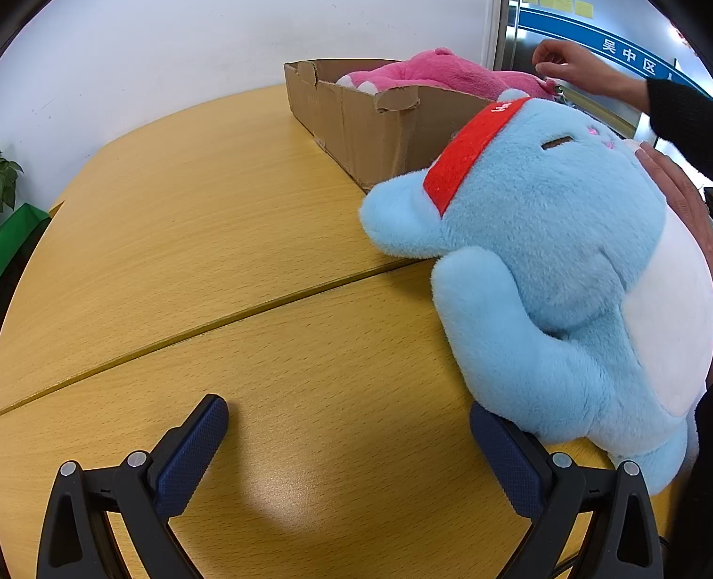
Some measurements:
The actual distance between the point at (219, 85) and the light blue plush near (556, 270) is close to 88.7 cm.
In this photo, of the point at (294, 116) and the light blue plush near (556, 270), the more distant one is the point at (294, 116).
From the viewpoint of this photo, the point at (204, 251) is 17.4 cm away.
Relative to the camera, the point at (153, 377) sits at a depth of 11.5 cm.
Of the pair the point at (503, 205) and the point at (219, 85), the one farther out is the point at (219, 85).
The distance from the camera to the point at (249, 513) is 8.0 cm.
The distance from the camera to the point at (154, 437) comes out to 9.5 cm.
